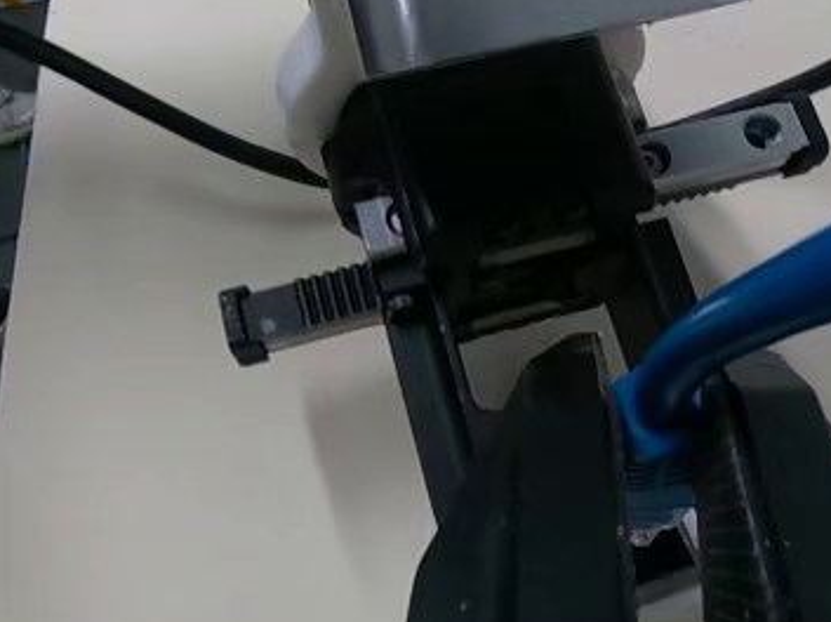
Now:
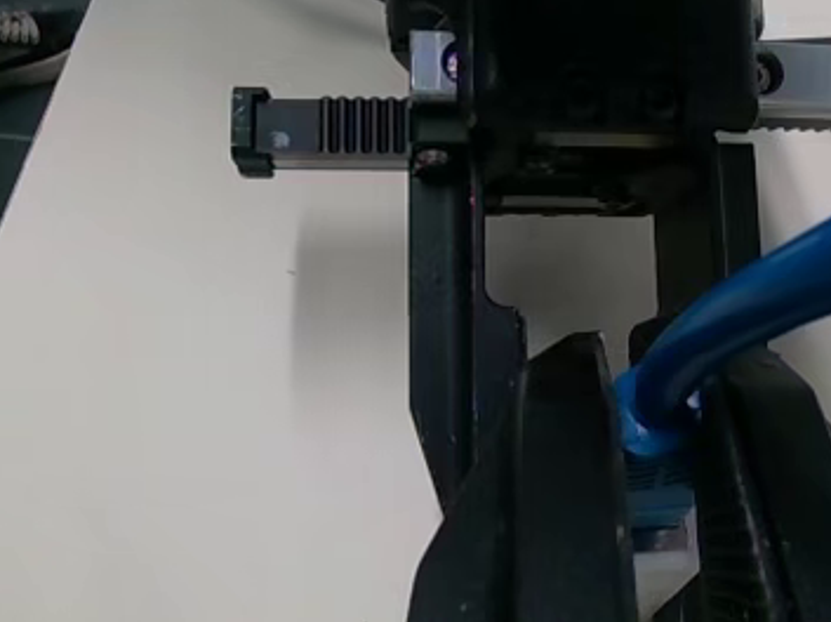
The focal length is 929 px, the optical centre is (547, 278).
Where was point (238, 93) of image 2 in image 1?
[224, 295]
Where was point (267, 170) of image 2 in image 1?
[262, 355]
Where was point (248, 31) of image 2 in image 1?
[202, 248]
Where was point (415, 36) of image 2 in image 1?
[359, 207]
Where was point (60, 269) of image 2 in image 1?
[100, 505]
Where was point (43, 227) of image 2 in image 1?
[73, 473]
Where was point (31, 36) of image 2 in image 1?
out of view
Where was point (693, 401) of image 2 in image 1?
on the gripper
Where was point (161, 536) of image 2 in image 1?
out of view
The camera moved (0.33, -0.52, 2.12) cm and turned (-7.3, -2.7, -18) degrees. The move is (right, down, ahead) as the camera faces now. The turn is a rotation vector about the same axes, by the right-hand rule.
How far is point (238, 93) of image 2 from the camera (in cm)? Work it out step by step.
In image 1: (224, 295)
Lens distortion: small
Corrected for the turn = (224, 295) rotated by (7.3, 2.7, 18) degrees = (297, 85)
Shift in x = 297 − 238 = 59 px
Pixels from centre = 297 − 547 = -250 px
Depth = (focal length × move right − pixels from centre × move ahead) ÷ shift = (929 × 0.33 − (-250) × 2.12) ÷ 59 = (306.57 − (-530)) ÷ 59 = 836.57 ÷ 59 = 14.2 cm
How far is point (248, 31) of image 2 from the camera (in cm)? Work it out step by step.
In image 1: (202, 248)
Lens distortion: small
Corrected for the turn = (202, 248) rotated by (7.3, 2.7, 18) degrees = (289, 32)
Shift in x = 289 − 248 = 41 px
Pixels from centre = 289 − 547 = -258 px
Depth = (focal length × move right − pixels from centre × move ahead) ÷ shift = (929 × 0.33 − (-258) × 2.12) ÷ 41 = (306.57 − (-546.96)) ÷ 41 = 853.53 ÷ 41 = 20.8 cm
